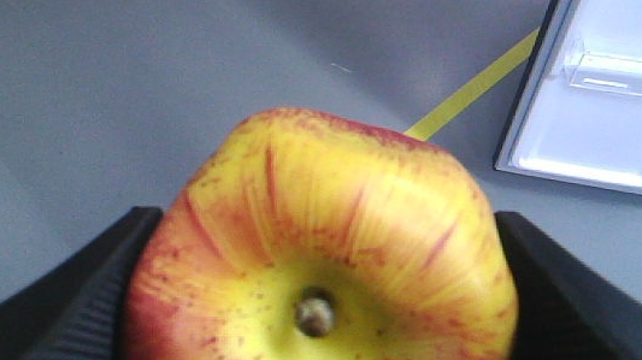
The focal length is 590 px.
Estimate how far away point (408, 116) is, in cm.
155.4
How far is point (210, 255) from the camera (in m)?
0.098
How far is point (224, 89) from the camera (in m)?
1.605
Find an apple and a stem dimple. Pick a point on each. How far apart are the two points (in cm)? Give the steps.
Apple: pixel (323, 272), depth ≈ 9.8 cm
Stem dimple: pixel (314, 314), depth ≈ 10.0 cm
Gap in the image plane ≈ 0.8 cm
Depth gap = 10.0 − 9.8 = 0.2 cm
Distance = √(gap in the image plane² + depth gap²) = √(0.8² + 0.2²) = 0.8 cm
